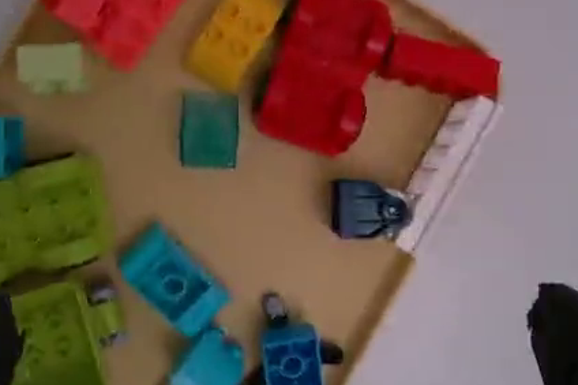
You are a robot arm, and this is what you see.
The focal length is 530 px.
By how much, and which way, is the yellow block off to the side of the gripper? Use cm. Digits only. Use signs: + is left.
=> +1.8
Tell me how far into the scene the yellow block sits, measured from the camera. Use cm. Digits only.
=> 30.3
